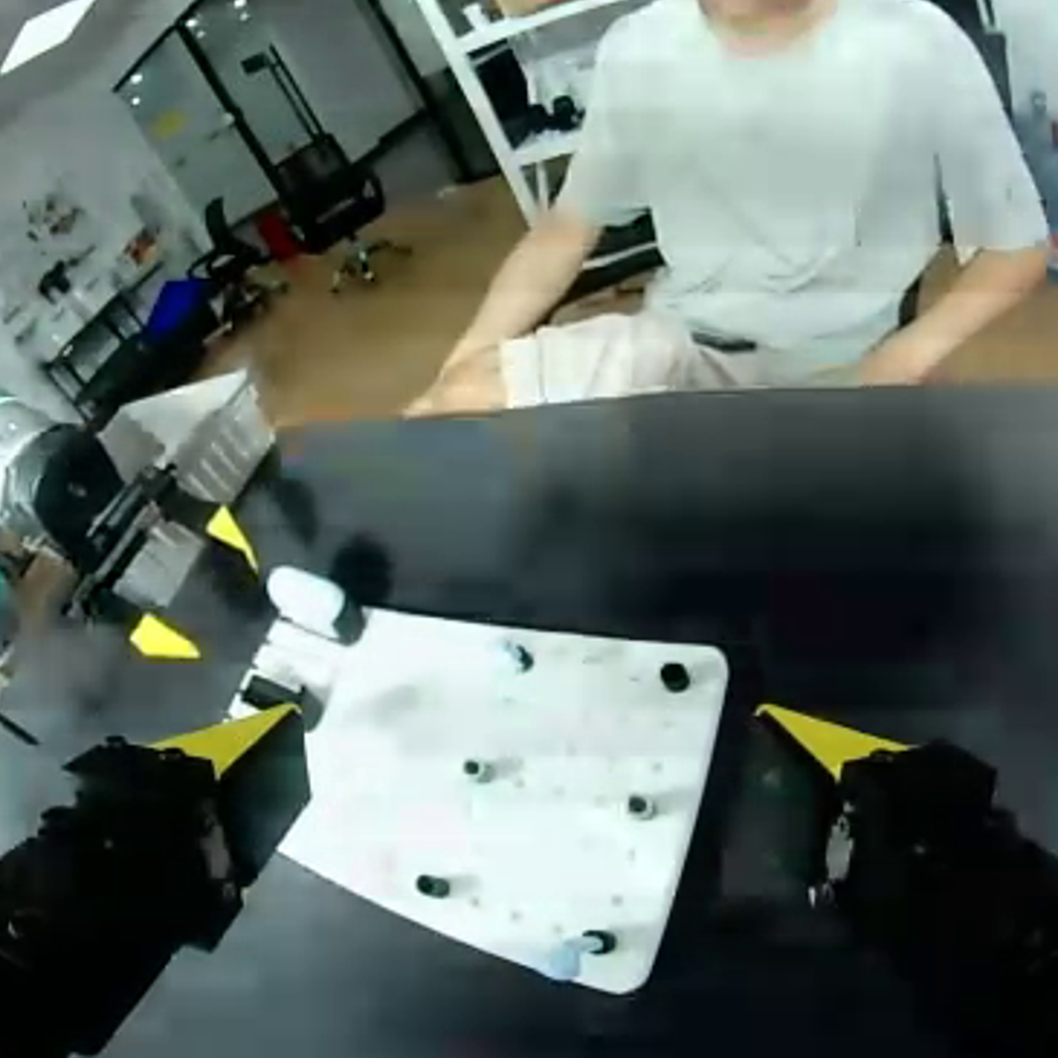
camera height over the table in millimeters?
About 260 mm.
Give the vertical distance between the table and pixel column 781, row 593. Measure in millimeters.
About 0 mm.
